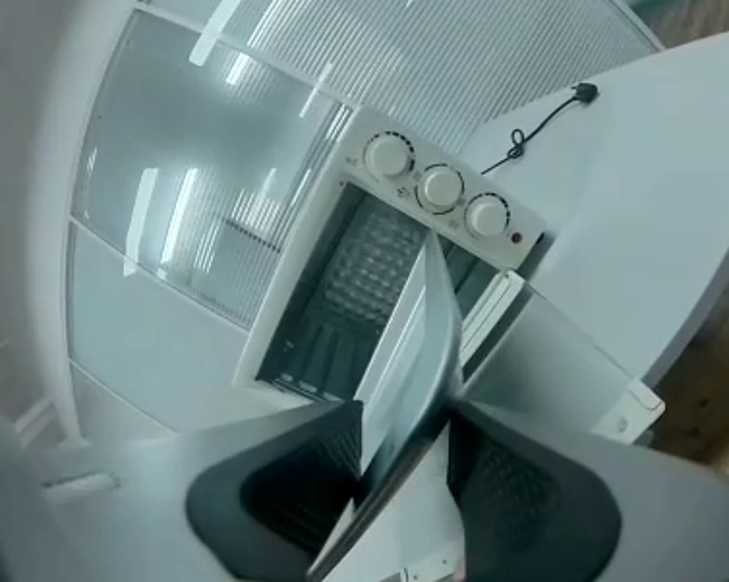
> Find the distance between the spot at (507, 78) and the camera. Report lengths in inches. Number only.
31.8
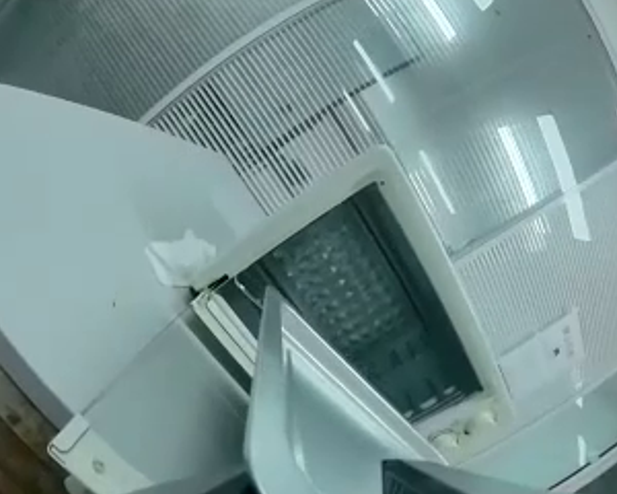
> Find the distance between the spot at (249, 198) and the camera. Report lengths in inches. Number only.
39.8
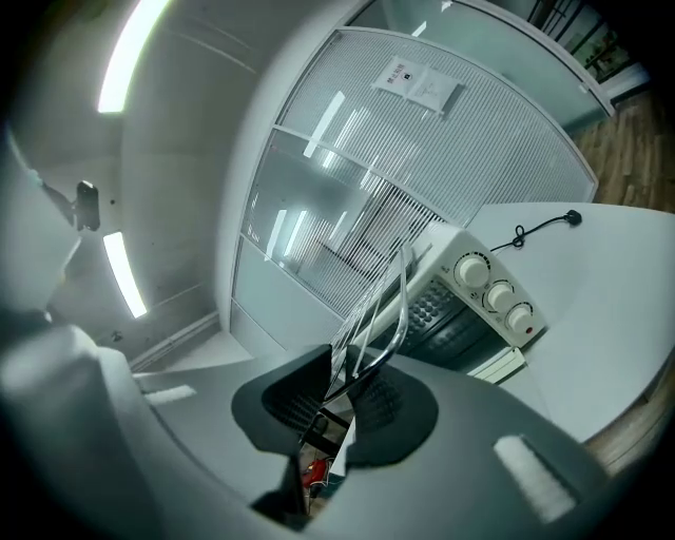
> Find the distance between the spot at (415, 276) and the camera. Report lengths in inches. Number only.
8.7
